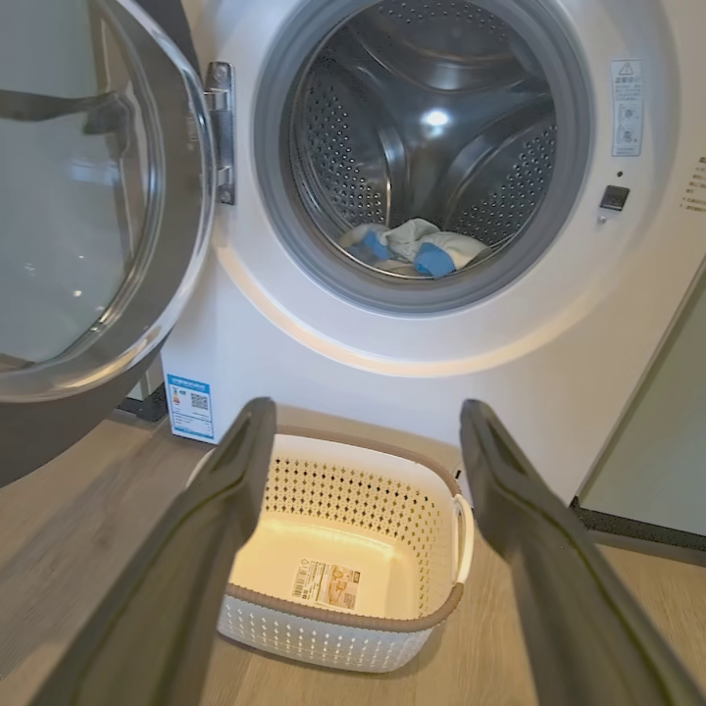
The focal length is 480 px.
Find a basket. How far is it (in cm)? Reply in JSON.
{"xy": [349, 575], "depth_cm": 61.6}
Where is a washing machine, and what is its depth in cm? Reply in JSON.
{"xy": [43, 202], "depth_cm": 34.7}
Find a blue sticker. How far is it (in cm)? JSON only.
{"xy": [187, 390], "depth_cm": 70.1}
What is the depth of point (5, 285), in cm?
33.5
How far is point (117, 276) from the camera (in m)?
0.419
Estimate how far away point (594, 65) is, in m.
0.405
